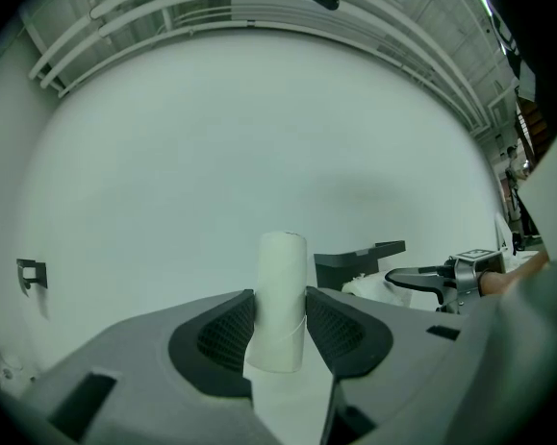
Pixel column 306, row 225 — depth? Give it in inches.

Around 12.2 inches.

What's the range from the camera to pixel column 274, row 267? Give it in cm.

It's about 10.3 centimeters away.

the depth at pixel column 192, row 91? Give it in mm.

Roughly 342 millimeters from the viewpoint.

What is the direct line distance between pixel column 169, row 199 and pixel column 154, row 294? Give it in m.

About 0.210 meters apart.

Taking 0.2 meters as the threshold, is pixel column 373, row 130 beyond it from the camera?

yes

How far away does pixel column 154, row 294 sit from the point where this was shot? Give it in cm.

23.1 centimeters from the camera.

